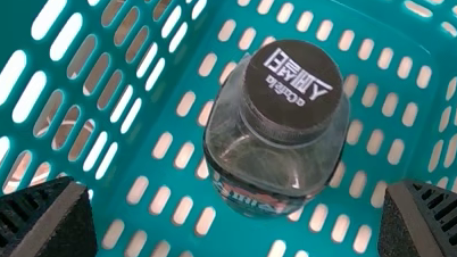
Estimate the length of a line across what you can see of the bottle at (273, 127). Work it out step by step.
Physical size: about 6.4 cm
Edge pixels: (212, 107), (342, 150)
Apparent size = sqrt((342 - 212)^2 + (150 - 107)^2) = 137 px
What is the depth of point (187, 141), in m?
0.33
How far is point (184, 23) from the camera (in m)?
0.32
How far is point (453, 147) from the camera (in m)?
0.30
